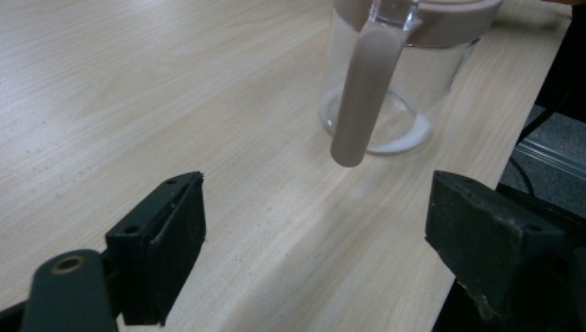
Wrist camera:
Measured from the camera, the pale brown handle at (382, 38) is eleven centimetres away.
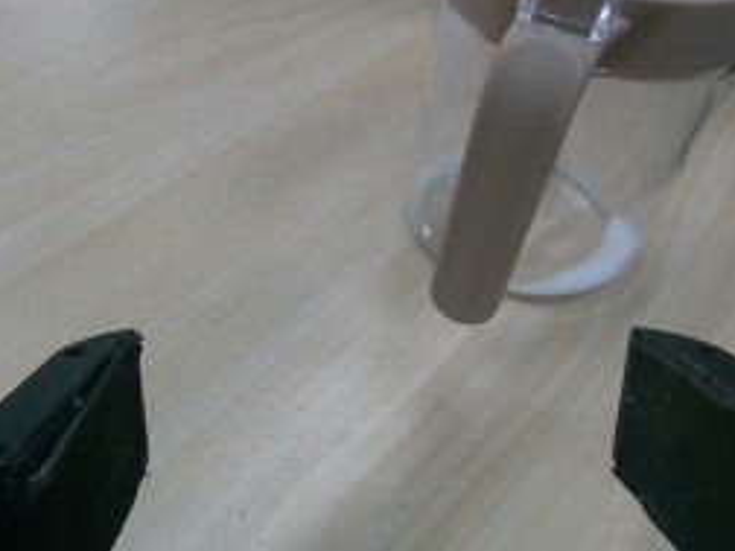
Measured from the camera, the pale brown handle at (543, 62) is twelve centimetres away.
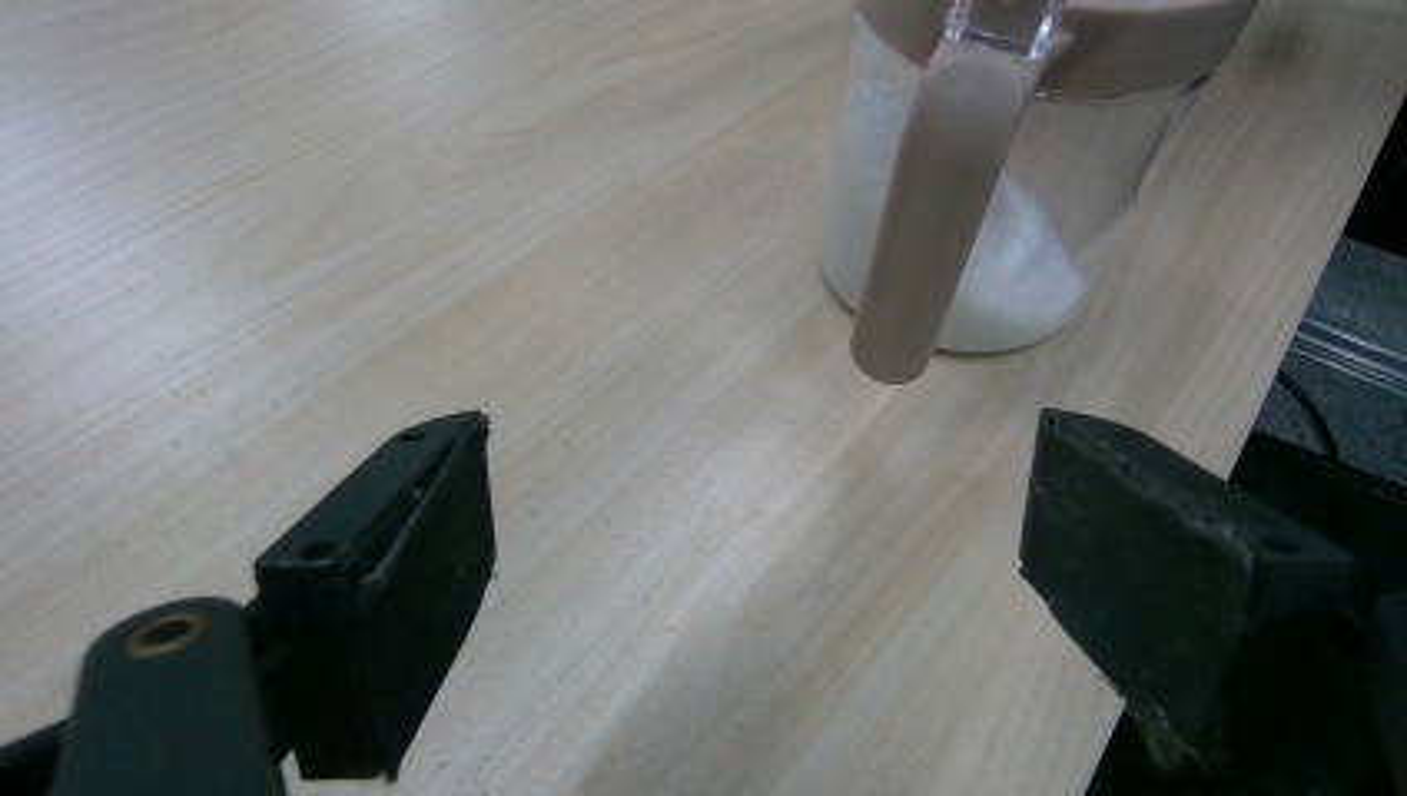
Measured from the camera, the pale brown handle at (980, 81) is twelve centimetres away.
